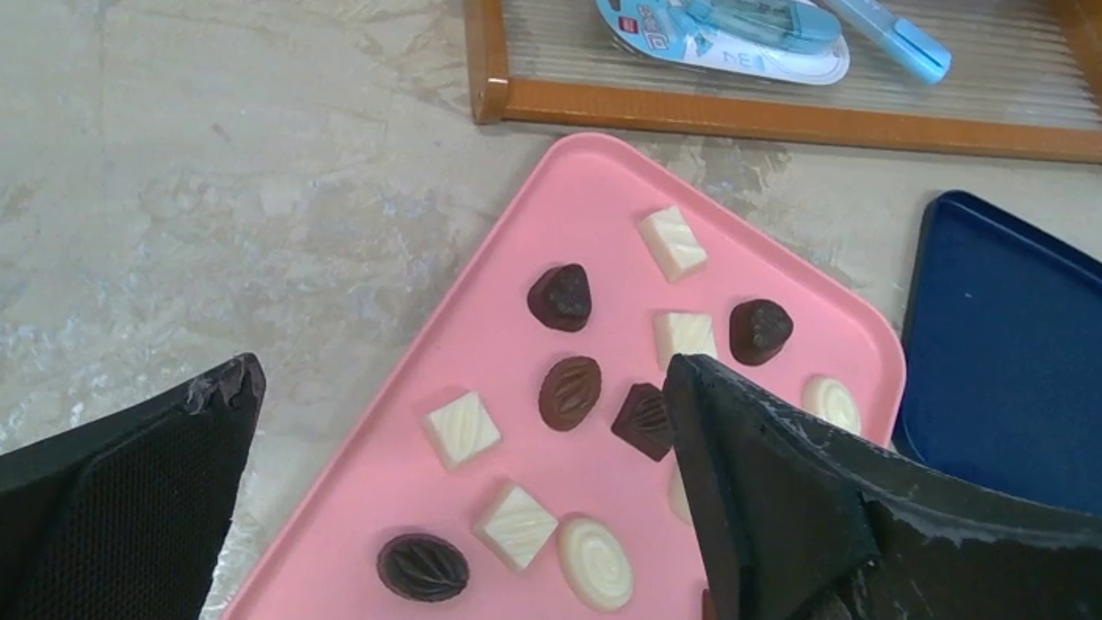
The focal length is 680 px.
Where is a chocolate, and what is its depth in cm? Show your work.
Pixel: (569, 392)
Edges: (548, 424), (591, 358)
Size in pixels = √((591 − 548)² + (424 − 358)²) = 79 px
Physical size ≈ 3.5 cm
Depth = focal length × physical size / size in pixels = 680 × 3.5 / 79 = 30.1 cm
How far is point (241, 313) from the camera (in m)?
0.291
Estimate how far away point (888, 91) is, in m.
0.419
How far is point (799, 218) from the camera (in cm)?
38.8
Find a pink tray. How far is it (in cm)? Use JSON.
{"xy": [384, 492], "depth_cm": 27.5}
